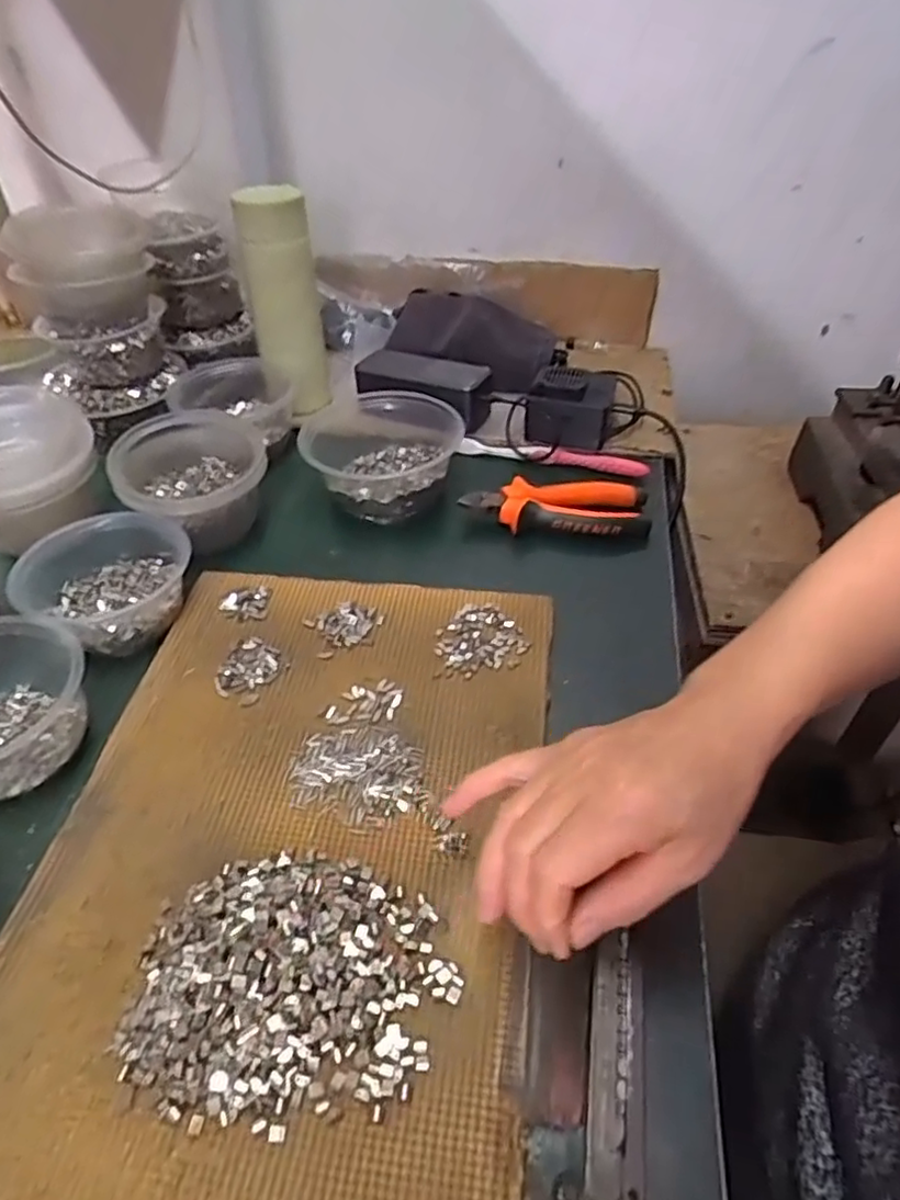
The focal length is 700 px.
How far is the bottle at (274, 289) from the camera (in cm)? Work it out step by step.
Endpoints: (265, 185), (299, 423)
Actual size: about 23.2 cm
Size in pixels = sqrt((299 - 265)^2 + (423 - 185)^2) = 240 px
Depth = focal length * actual size / size in pixels = 700 * 23.2 / 240 = 67.7 cm
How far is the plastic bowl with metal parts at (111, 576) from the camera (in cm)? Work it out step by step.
Endpoints: (7, 584), (184, 584)
Actual size: about 12.9 cm
Size in pixels = 184 - 7 = 177 px
Depth = focal length * actual size / size in pixels = 700 * 12.9 / 177 = 51.0 cm
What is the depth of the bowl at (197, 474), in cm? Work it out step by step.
Endpoints: (106, 474), (266, 474)
Actual size: about 13.2 cm
Size in pixels = 266 - 106 = 160 px
Depth = focal length * actual size / size in pixels = 700 * 13.2 / 160 = 57.8 cm
